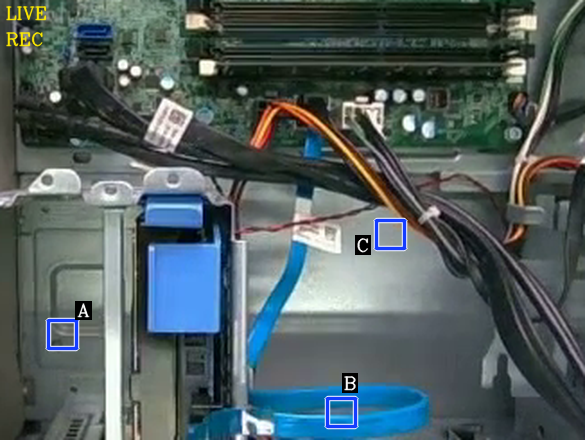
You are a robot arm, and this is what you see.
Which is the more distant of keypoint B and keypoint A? keypoint A
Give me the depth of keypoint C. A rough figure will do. 38 cm
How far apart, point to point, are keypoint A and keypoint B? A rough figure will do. 17 cm
